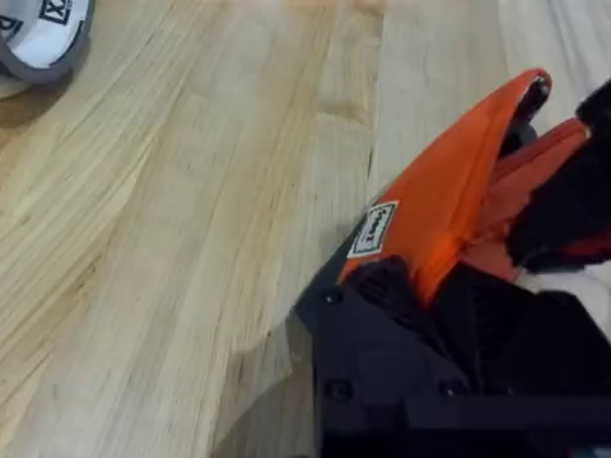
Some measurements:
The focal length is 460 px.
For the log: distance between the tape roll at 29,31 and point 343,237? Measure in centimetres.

Estimated: 21.2 centimetres.

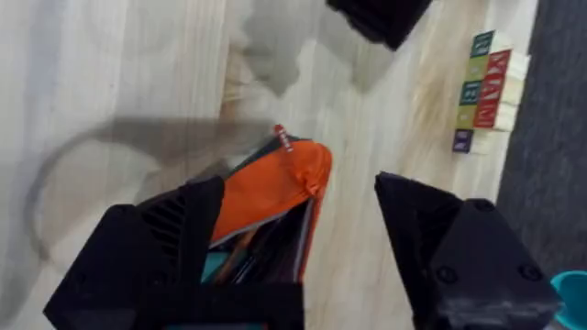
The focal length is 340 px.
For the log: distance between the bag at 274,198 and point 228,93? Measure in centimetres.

Estimated: 12.5 centimetres.

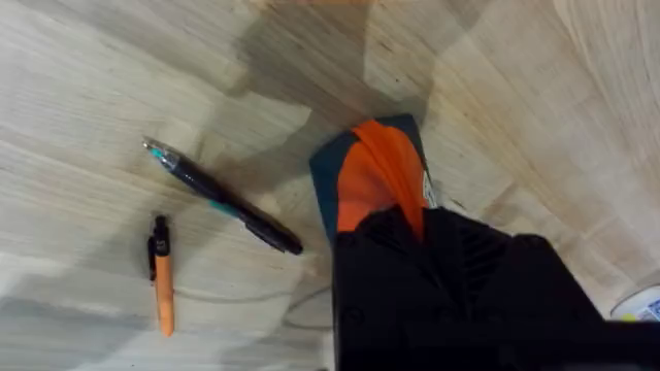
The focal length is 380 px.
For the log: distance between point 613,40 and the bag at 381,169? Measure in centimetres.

Estimated: 20.2 centimetres.

